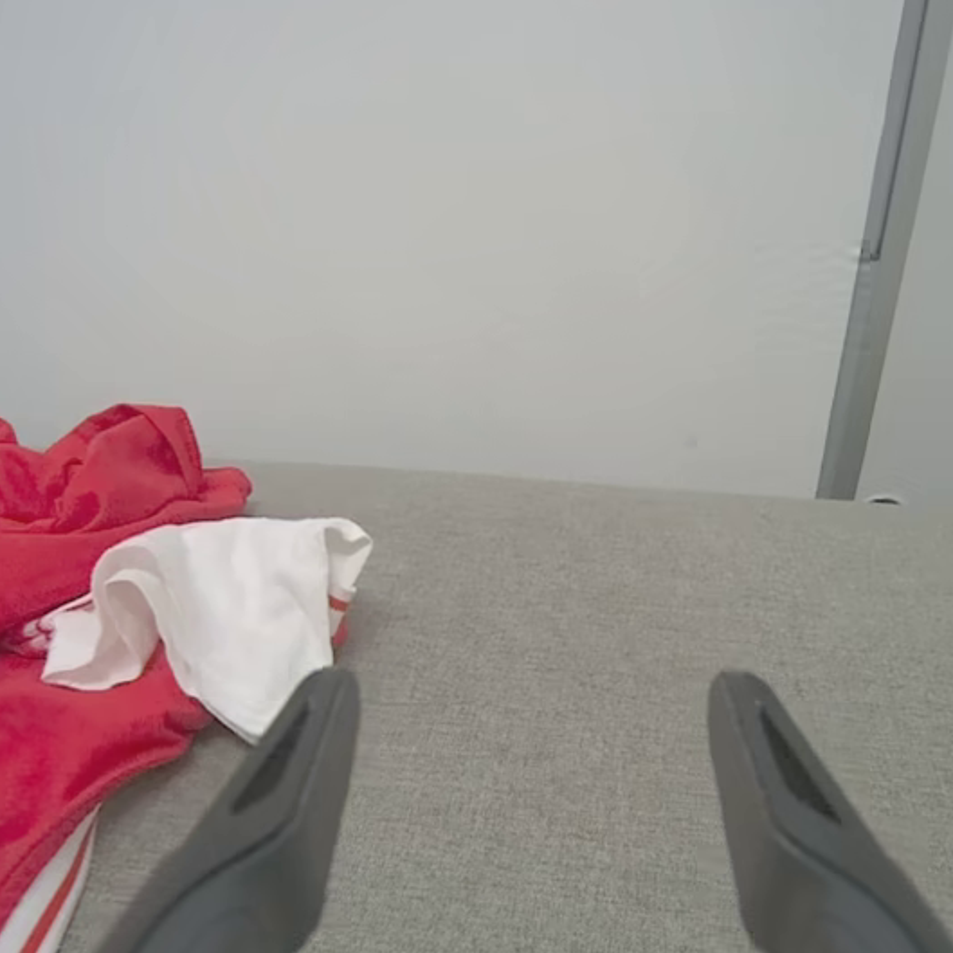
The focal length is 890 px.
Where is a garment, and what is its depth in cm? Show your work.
Pixel: (231, 589)
Edge pixels: (92, 571), (336, 641)
Apparent size = √((336 - 92)² + (641 - 571)²) = 254 px
True size ≈ 7.5 cm
Depth = focal length × true size / apparent size = 890 × 7.5 / 254 = 26.3 cm
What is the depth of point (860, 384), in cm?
66.0
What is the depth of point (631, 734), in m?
0.285
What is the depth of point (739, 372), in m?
0.664
